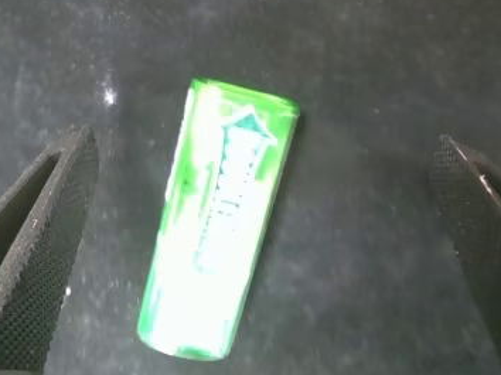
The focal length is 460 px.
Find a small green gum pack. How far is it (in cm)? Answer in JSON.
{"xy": [220, 224], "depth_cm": 13.0}
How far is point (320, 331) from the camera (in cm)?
16.0
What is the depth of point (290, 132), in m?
0.127
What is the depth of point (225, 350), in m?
0.144
